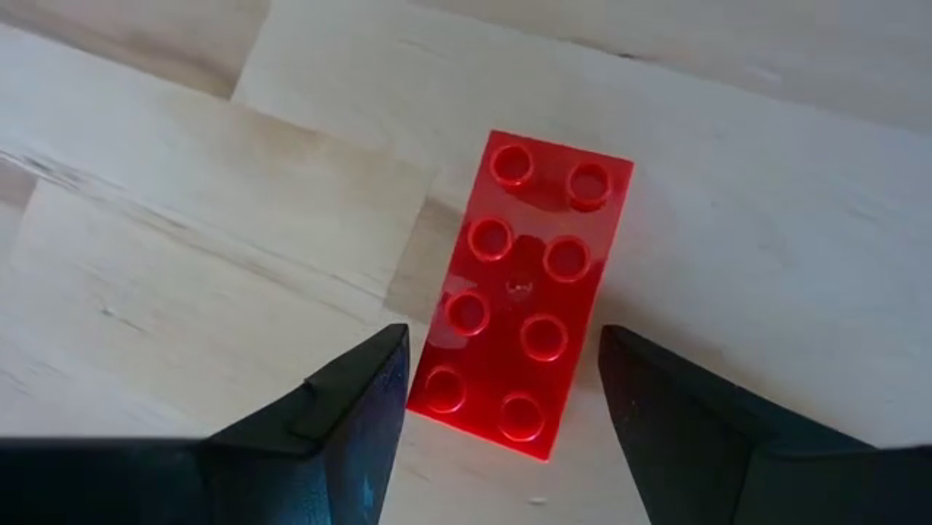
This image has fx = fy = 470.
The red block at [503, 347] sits 3.7 in from the camera.
